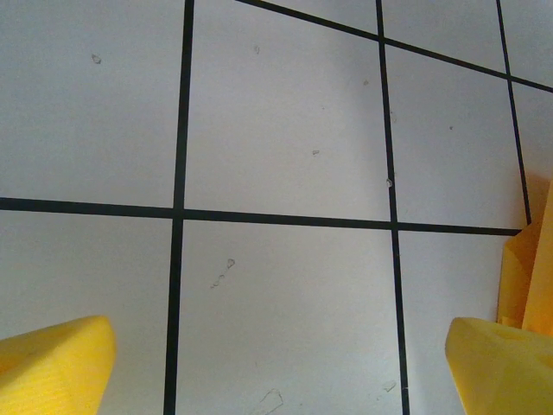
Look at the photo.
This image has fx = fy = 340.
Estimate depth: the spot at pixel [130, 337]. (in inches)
4.5 inches
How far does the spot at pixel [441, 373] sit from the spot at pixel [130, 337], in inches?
5.4 inches
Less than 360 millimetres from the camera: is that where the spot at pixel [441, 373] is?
Yes
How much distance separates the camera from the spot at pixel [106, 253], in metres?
0.116 metres
